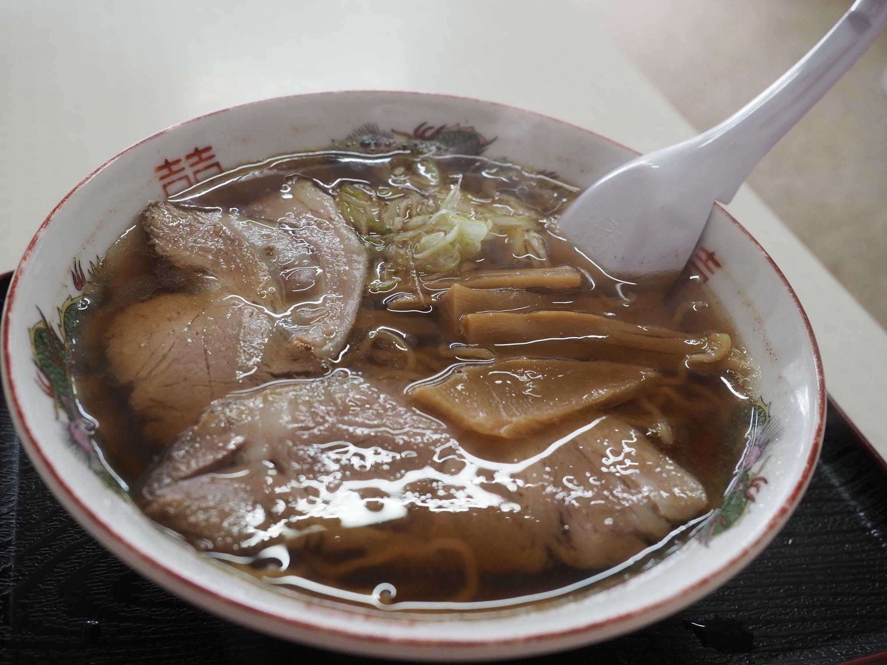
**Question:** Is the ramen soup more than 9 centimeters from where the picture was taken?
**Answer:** yes

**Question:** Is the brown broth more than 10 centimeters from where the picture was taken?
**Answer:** yes

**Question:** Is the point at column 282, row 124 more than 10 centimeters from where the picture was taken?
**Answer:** yes

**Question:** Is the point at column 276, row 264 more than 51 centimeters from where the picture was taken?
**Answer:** no

